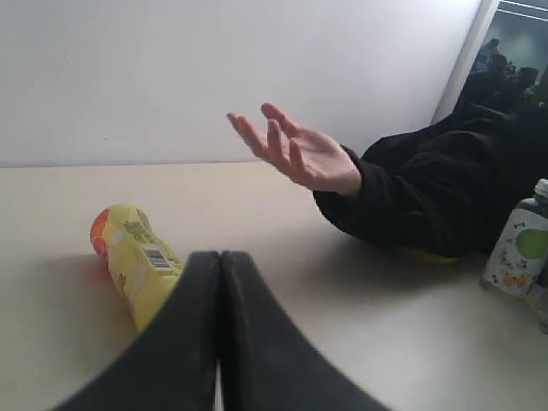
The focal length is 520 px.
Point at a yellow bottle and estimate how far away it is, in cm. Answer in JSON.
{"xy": [144, 268], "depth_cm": 47.3}
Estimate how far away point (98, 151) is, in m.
0.807
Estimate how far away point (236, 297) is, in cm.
9.4
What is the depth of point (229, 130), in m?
0.964
